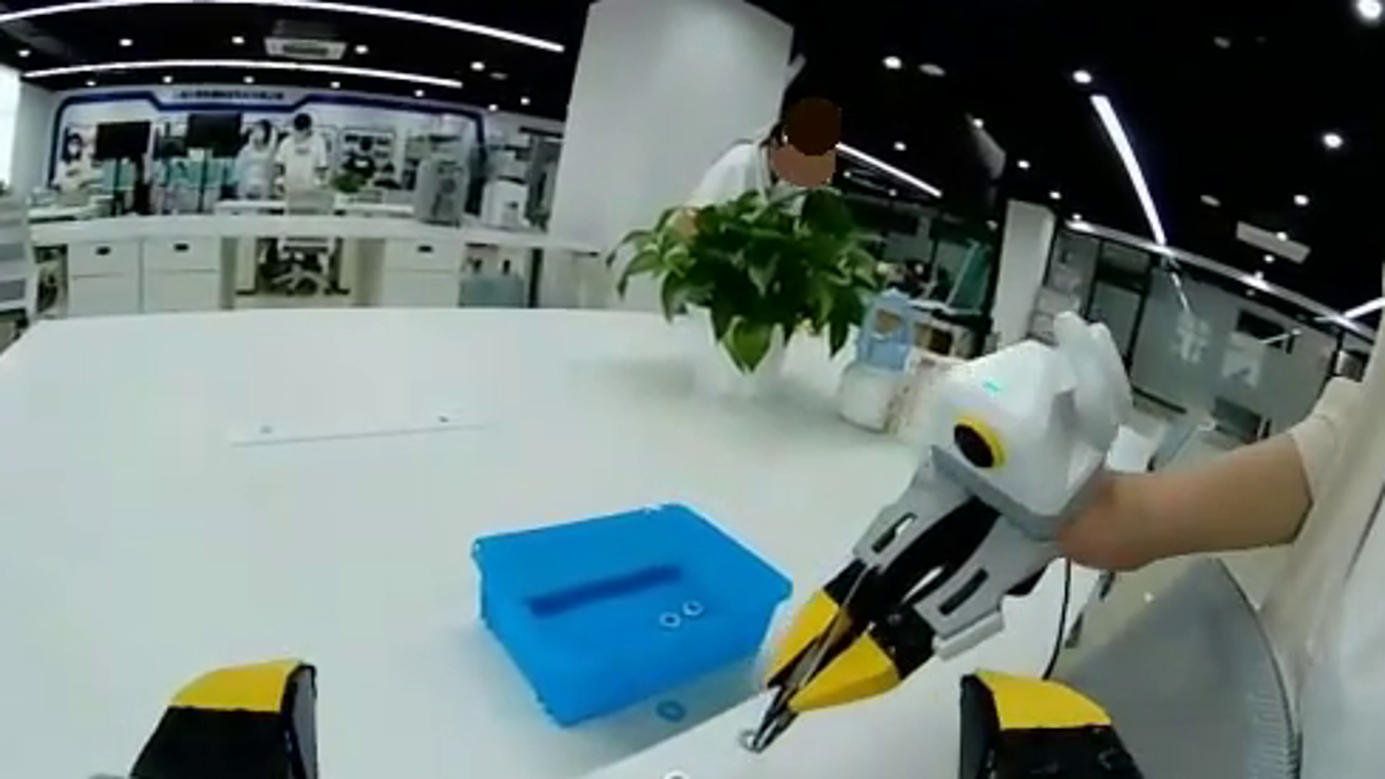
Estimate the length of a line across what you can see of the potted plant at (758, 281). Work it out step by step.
Actual span: about 32.1 cm
Edge pixels: (662, 301), (873, 258)
Apparent span = sqrt((873 - 662)^2 + (301 - 258)^2) = 215 px
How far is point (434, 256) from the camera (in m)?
2.617
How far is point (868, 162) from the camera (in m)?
4.732
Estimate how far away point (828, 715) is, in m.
0.307
